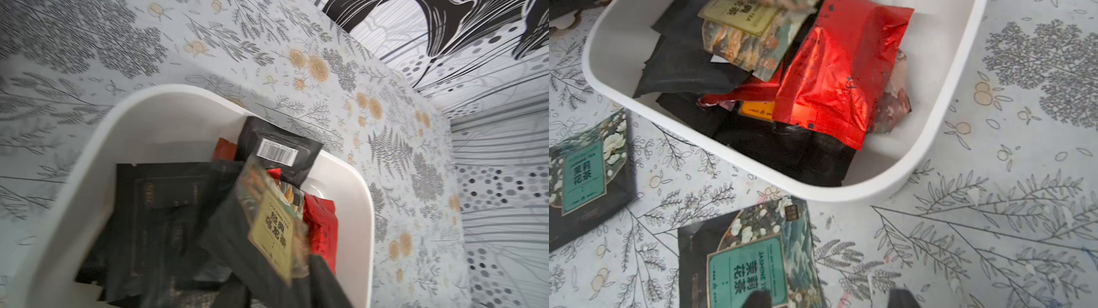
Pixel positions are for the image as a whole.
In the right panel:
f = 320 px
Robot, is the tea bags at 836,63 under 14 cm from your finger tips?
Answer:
Yes.
